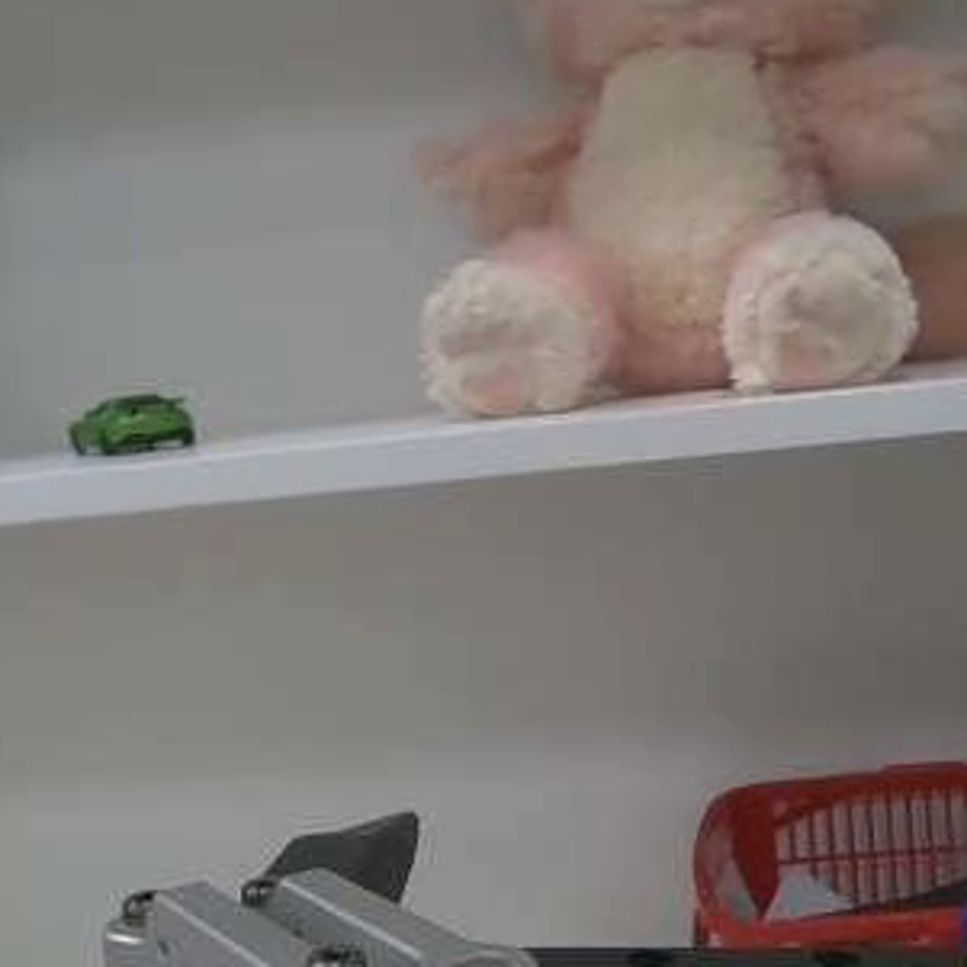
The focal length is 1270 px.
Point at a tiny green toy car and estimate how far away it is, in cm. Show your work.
Location: (126, 425)
Edges: (72, 425), (194, 425)
Span in the image = 194 − 72 = 122 px
Actual span ≈ 5.6 cm
Distance from the camera = focal length × actual span / span in the image = 1270 × 5.6 / 122 = 58.3 cm
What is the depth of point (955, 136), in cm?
53.4
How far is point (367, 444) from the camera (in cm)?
46.6
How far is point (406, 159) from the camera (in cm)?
67.4
